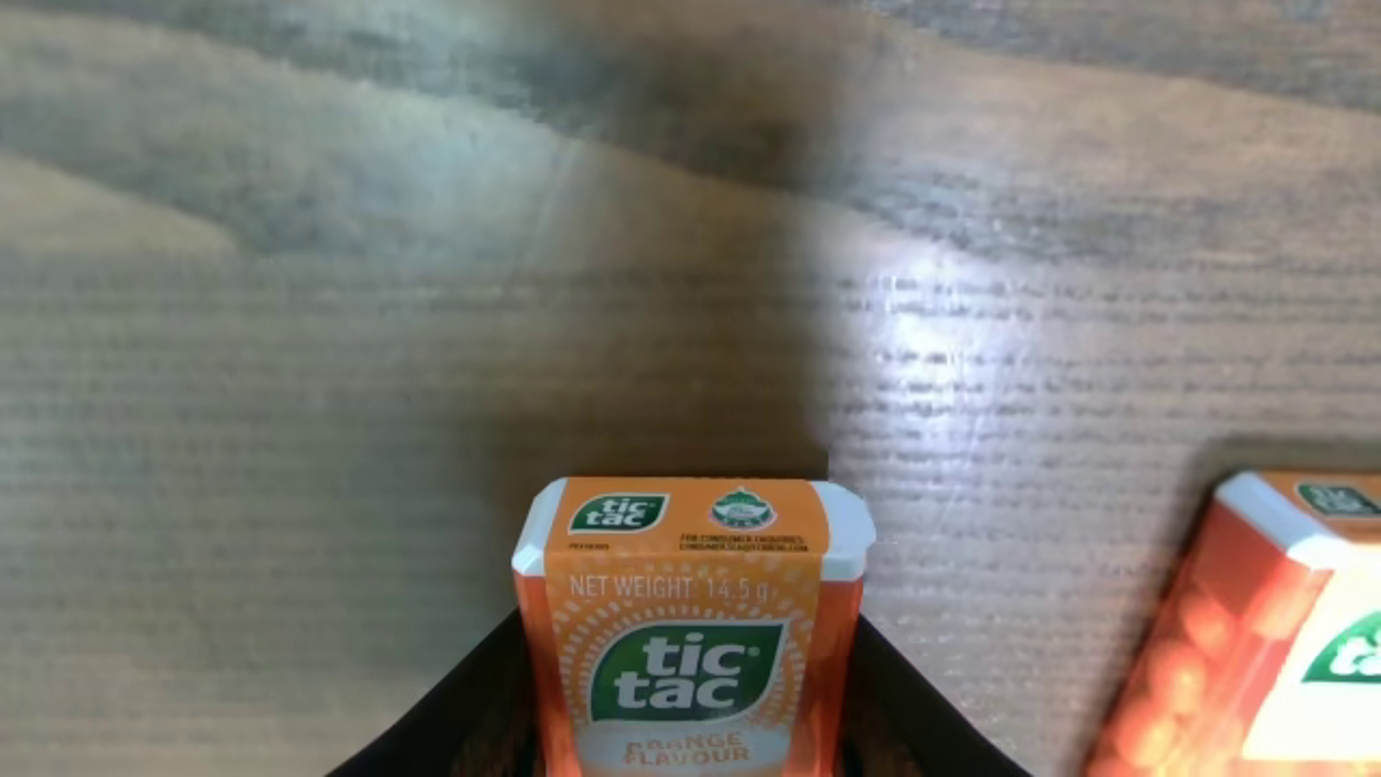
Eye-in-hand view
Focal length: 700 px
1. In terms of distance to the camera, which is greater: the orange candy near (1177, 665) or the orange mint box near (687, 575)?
orange candy
